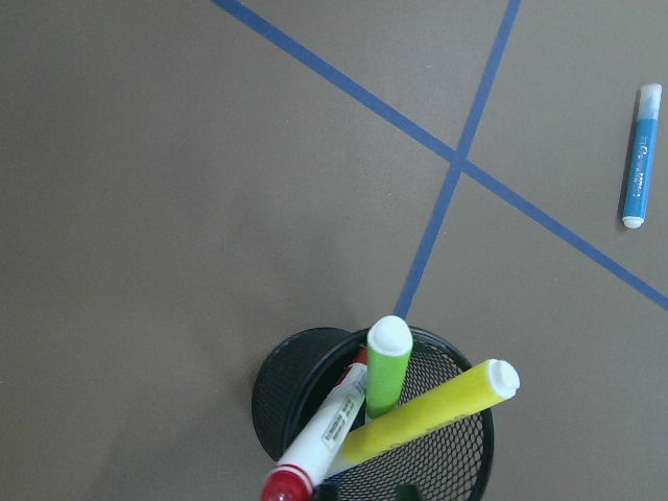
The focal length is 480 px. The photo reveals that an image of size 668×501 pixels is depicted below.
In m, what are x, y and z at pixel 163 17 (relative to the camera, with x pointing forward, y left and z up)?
(0.268, 0.094, 0.130)

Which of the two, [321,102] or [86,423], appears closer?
[86,423]

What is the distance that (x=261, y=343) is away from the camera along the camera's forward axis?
0.891ft

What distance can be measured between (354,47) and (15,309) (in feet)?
0.803

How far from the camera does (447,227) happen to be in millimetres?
330

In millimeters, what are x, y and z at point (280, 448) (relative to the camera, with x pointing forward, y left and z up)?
(208, 23, -84)

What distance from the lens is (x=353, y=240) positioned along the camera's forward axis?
300 mm

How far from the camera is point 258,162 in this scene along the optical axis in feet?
0.922

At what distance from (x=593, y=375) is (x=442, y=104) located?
0.771 feet

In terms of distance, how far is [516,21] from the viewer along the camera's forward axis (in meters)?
0.374

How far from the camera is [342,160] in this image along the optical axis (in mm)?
303

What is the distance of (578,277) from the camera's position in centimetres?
37.4

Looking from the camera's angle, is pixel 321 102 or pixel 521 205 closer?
pixel 321 102

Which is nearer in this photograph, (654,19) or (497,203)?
(497,203)

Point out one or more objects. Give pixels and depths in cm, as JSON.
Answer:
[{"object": "blue pen", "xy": [635, 157], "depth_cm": 40.8}]

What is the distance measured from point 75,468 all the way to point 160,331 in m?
0.074

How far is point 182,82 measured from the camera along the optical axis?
0.268m

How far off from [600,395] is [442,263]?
0.571 feet
